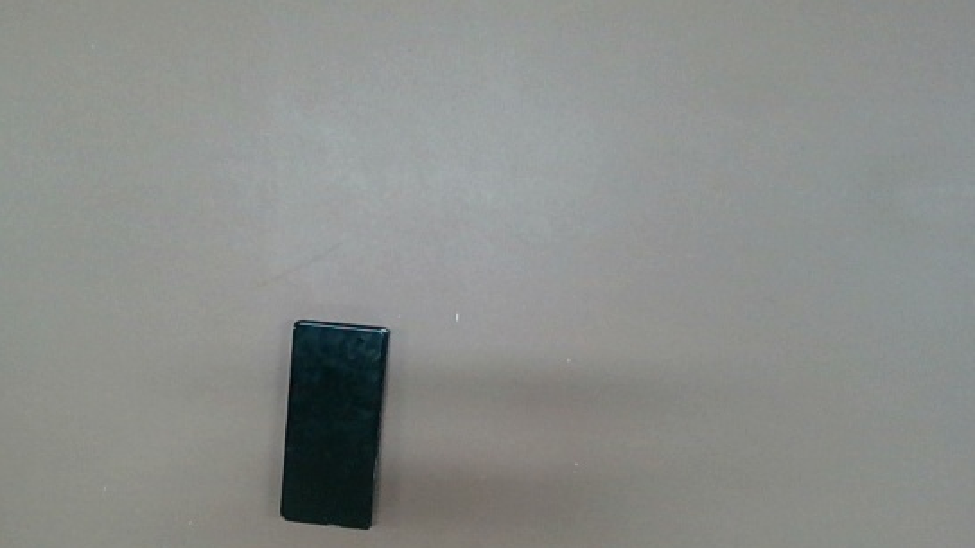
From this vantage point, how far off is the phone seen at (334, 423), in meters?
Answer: I'd say 0.530 m.
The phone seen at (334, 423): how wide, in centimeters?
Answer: Something like 7.0 cm.
